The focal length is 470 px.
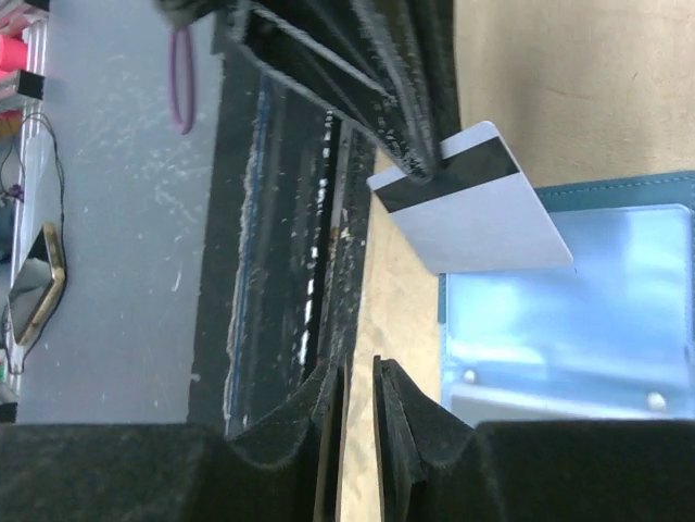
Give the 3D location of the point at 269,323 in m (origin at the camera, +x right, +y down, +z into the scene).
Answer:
(-0.049, 0.040, 0.301)

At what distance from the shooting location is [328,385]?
11.3cm

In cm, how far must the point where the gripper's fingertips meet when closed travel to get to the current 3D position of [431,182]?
7.6

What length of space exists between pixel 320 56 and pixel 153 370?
12.76 inches

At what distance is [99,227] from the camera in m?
0.477

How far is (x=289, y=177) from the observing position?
0.294 meters

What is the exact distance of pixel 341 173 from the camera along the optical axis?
274 mm

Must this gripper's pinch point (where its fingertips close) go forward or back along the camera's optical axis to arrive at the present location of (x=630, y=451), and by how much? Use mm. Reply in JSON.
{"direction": "back", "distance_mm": 114}

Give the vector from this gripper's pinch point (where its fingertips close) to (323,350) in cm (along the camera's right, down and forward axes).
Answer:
(-1.7, 1.5, 13.1)

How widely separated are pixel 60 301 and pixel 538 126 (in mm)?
541

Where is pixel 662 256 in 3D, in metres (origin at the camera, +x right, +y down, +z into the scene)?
(0.105, -0.002, 0.152)

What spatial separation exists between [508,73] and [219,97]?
217 mm

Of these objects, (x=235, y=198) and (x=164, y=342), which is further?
(x=164, y=342)

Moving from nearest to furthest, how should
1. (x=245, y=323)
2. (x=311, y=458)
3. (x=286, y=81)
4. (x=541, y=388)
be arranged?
1. (x=311, y=458)
2. (x=286, y=81)
3. (x=541, y=388)
4. (x=245, y=323)

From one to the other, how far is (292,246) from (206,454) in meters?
0.259

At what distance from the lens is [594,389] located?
6.66 inches

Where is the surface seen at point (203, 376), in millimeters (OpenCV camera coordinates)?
(-103, 83, 342)

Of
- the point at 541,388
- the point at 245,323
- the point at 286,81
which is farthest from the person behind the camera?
the point at 245,323

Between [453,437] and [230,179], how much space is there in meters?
0.284

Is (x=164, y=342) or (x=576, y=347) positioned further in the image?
(x=164, y=342)

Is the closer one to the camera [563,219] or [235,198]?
[563,219]

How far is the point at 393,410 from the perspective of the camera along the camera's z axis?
3.73 inches

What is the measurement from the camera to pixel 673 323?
152 mm

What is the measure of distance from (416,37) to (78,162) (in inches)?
19.86

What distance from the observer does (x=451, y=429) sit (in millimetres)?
84

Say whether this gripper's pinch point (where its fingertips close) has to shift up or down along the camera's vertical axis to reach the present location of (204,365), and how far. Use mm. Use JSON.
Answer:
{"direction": "down", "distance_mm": 38}

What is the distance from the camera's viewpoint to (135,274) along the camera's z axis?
16.54 inches
